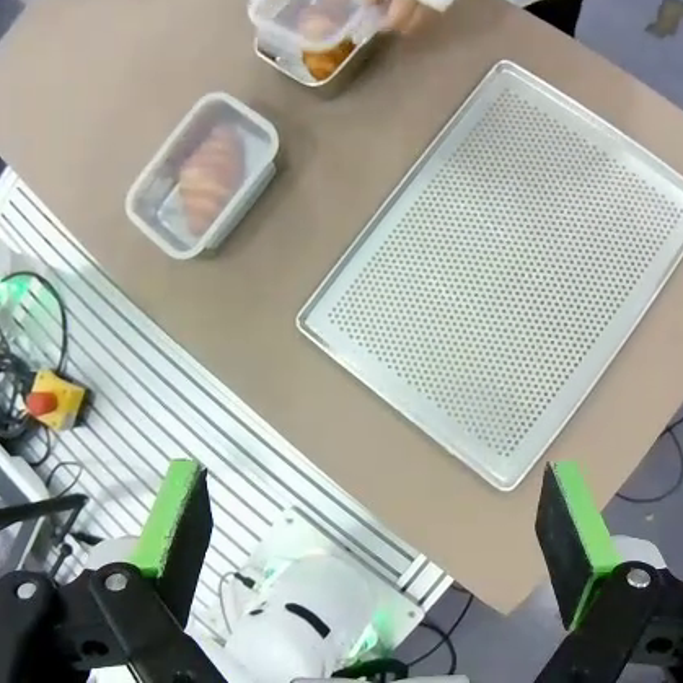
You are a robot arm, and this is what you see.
**Question:** What distance separates the tray near (514,259) from the camera? Round it.
**Answer:** About 25 inches

**Question:** How wide is the tray near (514,259) from the gripper's point of view? Round it.
**Answer:** About 12 inches

